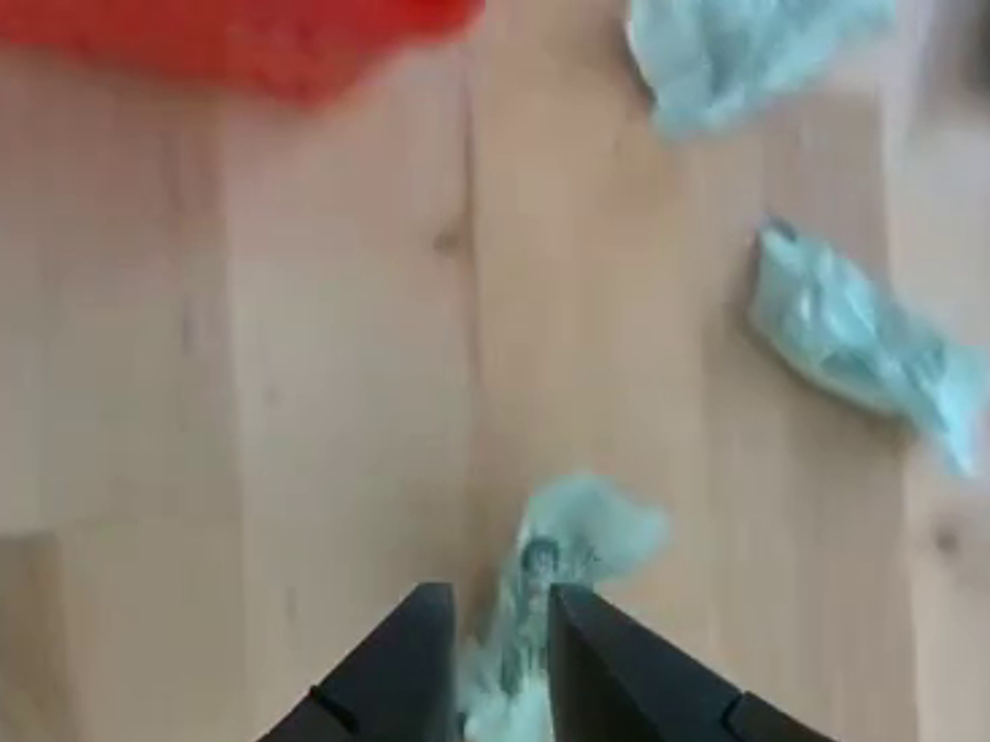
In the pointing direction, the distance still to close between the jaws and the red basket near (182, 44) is 7.0 centimetres.
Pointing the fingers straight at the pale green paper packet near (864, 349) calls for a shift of 7.3 centimetres to the right and 1.9 centimetres up.
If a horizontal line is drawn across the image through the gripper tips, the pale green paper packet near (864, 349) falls above it.
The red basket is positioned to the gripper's left.
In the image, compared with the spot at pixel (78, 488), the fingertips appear lower.
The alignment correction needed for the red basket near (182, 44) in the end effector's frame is 5.4 centimetres to the left and 7.3 centimetres up.
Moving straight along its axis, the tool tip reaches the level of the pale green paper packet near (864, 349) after 7.4 centimetres.
